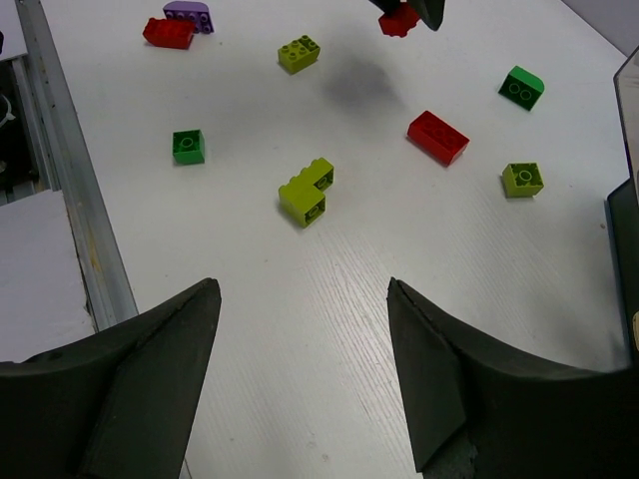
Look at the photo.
Q1. Locate a small dark green cube and estimate the distance from the camera (inches).
A1. (189, 148), 17 inches

Q2. What's the depth to the point at (135, 345)? A rough figure will do. Answer in a sentence.
A2. The picture puts the point at (135, 345) at a depth of 3 inches.

Q3. Which is farther from the spot the photo was taken from, the lime-yellow four-stud brick at (298, 53) or the point at (397, 236)? Answer in a sentence.
A3. Between the lime-yellow four-stud brick at (298, 53) and the point at (397, 236), the more distant from the lens is the lime-yellow four-stud brick at (298, 53).

